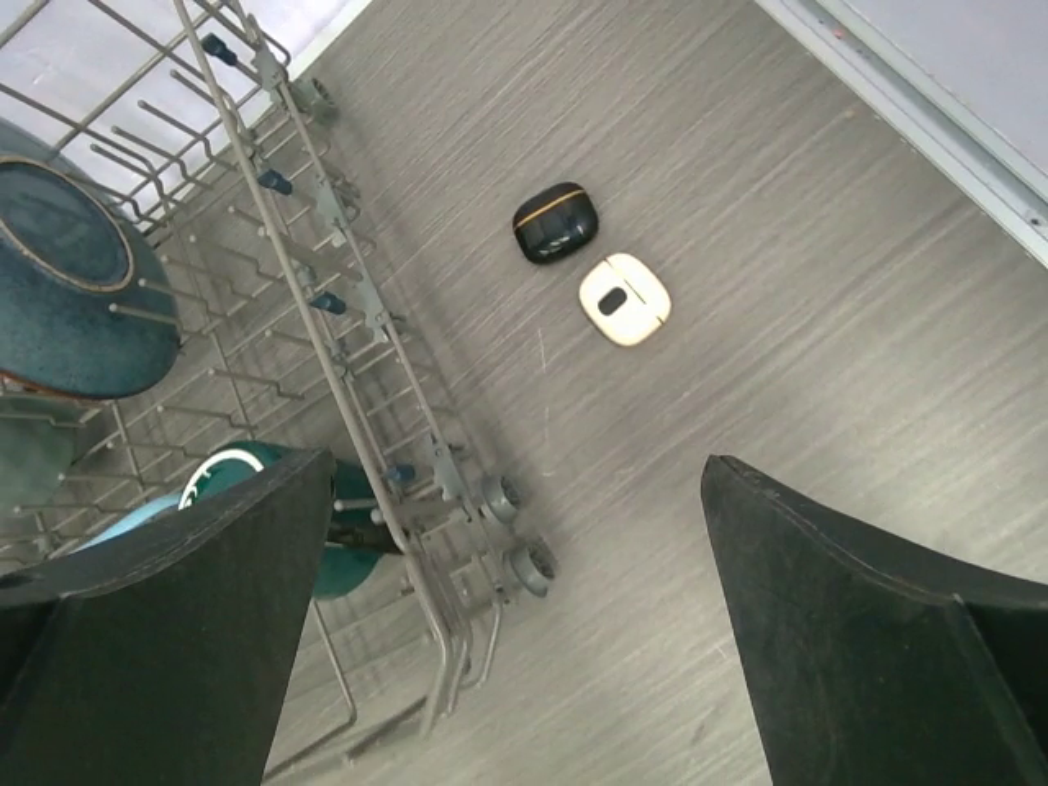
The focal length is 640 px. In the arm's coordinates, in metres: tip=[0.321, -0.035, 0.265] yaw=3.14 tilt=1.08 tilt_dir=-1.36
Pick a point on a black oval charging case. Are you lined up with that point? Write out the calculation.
Black oval charging case: at (557, 221)
Going straight down, the gripper lands at: (678, 487)
Gap right in the image ≈ -0.063 m
Gap up in the image ≈ 0.161 m
Image right, in the arm's axes = (cos(yaw), sin(yaw)) = (cos(3.14), sin(3.14)) = (-1.000, 0.002)
Image up, in the arm's axes = (-sin(yaw), cos(yaw)) = (-0.002, -1.000)
Move = gap right × image right + gap up × image up = -0.063 × (-1.000, 0.002) + 0.161 × (-0.002, -1.000) = (0.063, -0.161) m
New position = tip + move = (0.321, -0.035) + (0.063, -0.161) = (0.384, -0.196) m
Distance to move = √(0.063² + (-0.161)²) = 0.173 m
Lined up (within 0.02 m)? 0.173 ≥ 0.02, so no
